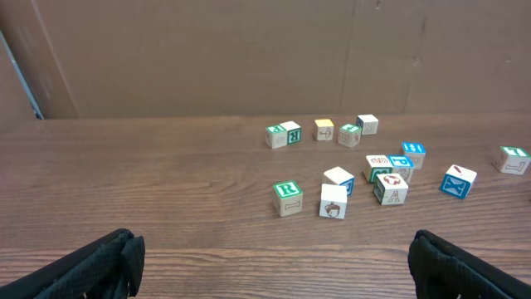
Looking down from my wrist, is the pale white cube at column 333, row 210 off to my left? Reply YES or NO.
NO
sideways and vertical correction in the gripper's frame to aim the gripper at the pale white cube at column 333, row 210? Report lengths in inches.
right: 3.2 and down: 5.4
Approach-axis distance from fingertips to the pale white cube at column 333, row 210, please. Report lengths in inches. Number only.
7.5
